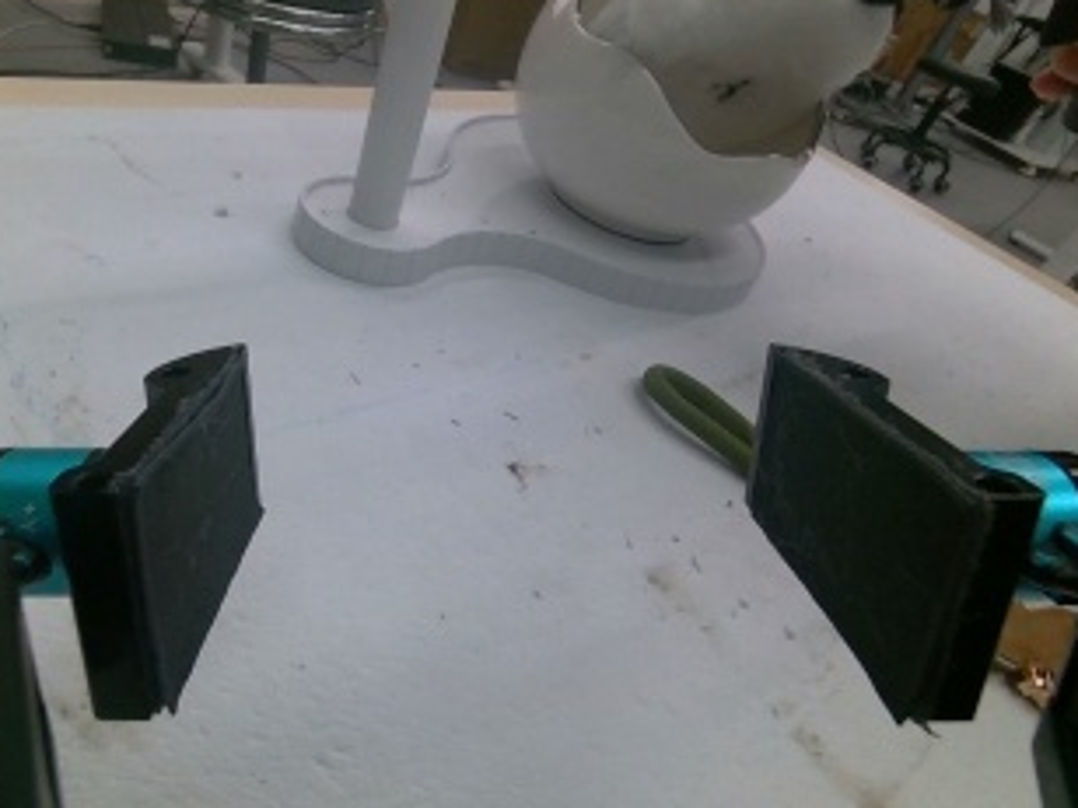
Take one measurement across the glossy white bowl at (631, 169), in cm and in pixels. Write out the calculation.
Actual size ≈ 12.2 cm
Edges: (527, 48), (767, 204)
Size in the image = √((767 − 527)² + (204 − 48)²) = 286 px
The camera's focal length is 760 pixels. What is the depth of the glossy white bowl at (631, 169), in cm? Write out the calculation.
Depth = focal length × actual size / size in the image = 760 × 12.2 / 286 = 32.4 cm
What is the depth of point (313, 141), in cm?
36.5
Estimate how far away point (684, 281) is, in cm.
33.0
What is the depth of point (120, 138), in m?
0.32
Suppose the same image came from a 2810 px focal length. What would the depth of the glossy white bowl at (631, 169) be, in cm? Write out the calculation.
Depth = focal length × actual size / size in the image = 2810 × 12.2 / 286 = 119.9 cm
